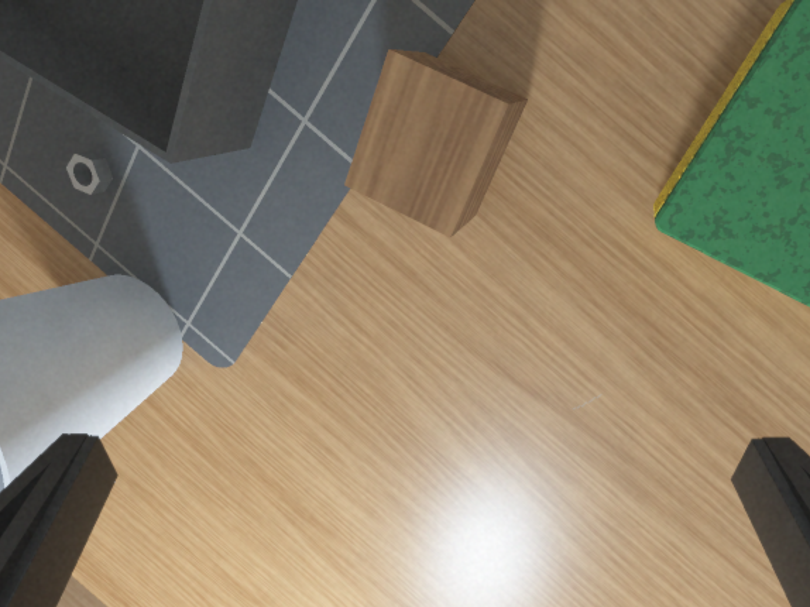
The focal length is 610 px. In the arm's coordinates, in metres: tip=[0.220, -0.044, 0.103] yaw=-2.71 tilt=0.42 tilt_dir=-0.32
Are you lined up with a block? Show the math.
Block: at (432, 140)
Going straight down, the gripper lands at: (539, 248)
Gap right in the image ≈ -0.031 m
Gap up in the image ≈ 0.041 m
Image right, in the arm's axes = (cos(yaw), sin(yaw)) = (cos(-2.71), sin(-2.71)) = (-0.908, -0.418)
Image up, in the arm's axes = (-sin(yaw), cos(yaw)) = (0.418, -0.908)
Move = gap right × image right + gap up × image up = -0.031 × (-0.908, -0.418) + 0.041 × (0.418, -0.908) = (0.045, -0.024) m
Target = tip + move = (0.220, -0.044) + (0.045, -0.024) = (0.265, -0.068) m
Distance to move = √(0.045² + (-0.024)²) = 0.051 m
Lined up (within 0.02 m)? 0.051 ≥ 0.02, so no
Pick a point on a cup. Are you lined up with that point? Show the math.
Cup: at (51, 374)
Going straight down, the gripper lands at: (539, 248)
Gap right in the image ≈ -0.166 m
Gap up in the image ≈ -0.042 m
Image right, in the arm's axes = (cos(yaw), sin(yaw)) = (cos(-2.71), sin(-2.71)) = (-0.908, -0.418)
Image up, in the arm's axes = (-sin(yaw), cos(yaw)) = (0.418, -0.908)
Move = gap right × image right + gap up × image up = -0.166 × (-0.908, -0.418) + (-0.042) × (0.418, -0.908) = (0.133, 0.108) m
Target = tip + move = (0.220, -0.044) + (0.133, 0.108) = (0.353, 0.064) m
Distance to move = √(0.133² + 0.108²) = 0.171 m
Lined up (within 0.02 m)? 0.171 ≥ 0.02, so no
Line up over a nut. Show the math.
Nut: at (82, 172)
Going straight down, the gripper lands at: (539, 248)
Gap right in the image ≈ -0.210 m
Gap up in the image ≈ 0.018 m
Image right, in the arm's axes = (cos(yaw), sin(yaw)) = (cos(-2.71), sin(-2.71)) = (-0.908, -0.418)
Image up, in the arm's axes = (-sin(yaw), cos(yaw)) = (0.418, -0.908)
Move = gap right × image right + gap up × image up = -0.210 × (-0.908, -0.418) + 0.018 × (0.418, -0.908) = (0.198, 0.071) m
Target = tip + move = (0.220, -0.044) + (0.198, 0.071) = (0.418, 0.027) m
Distance to move = √(0.198² + 0.071²) = 0.210 m
Lined up before moving (within 0.02 m)? 0.210 ≥ 0.02, so no
